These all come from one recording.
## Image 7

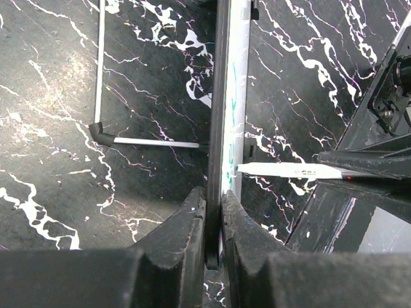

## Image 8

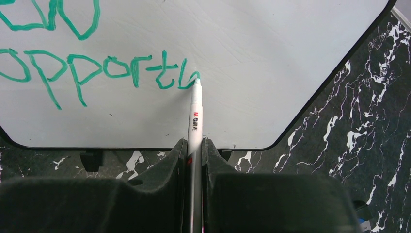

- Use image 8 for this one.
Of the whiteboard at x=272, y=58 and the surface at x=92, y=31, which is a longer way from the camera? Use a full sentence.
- Between the surface at x=92, y=31 and the whiteboard at x=272, y=58, the one that lies farther from the camera is the whiteboard at x=272, y=58.
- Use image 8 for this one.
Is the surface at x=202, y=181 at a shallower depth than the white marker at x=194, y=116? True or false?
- true
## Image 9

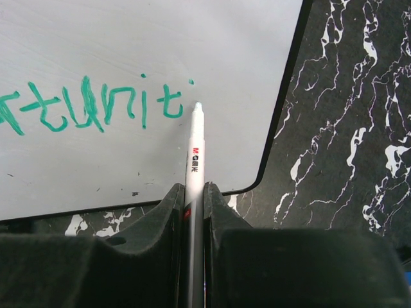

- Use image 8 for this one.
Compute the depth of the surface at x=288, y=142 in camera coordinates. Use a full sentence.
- The surface at x=288, y=142 has a depth from the camera of 33.4 centimetres.
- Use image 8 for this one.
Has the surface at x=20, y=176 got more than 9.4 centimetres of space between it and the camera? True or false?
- true
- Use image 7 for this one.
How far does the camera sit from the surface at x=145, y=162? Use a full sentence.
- The distance from the camera to the surface at x=145, y=162 is 30.4 centimetres.
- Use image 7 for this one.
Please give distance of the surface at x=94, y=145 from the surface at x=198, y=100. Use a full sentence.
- The actual distance between the surface at x=94, y=145 and the surface at x=198, y=100 is close to 11.6 centimetres.
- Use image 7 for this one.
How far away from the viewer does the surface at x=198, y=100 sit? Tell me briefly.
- The scene depth at the surface at x=198, y=100 is 33.4 centimetres.
